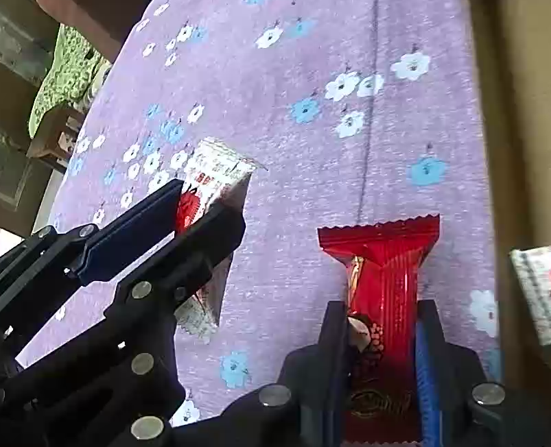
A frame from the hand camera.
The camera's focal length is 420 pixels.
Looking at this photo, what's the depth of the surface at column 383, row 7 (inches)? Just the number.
10.6
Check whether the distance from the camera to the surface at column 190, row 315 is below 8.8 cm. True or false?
False.
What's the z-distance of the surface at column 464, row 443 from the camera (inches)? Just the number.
2.6
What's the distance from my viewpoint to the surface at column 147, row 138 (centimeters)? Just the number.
40.9
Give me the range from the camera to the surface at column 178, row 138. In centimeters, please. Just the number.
37.0
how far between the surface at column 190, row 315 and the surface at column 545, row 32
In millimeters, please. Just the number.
234
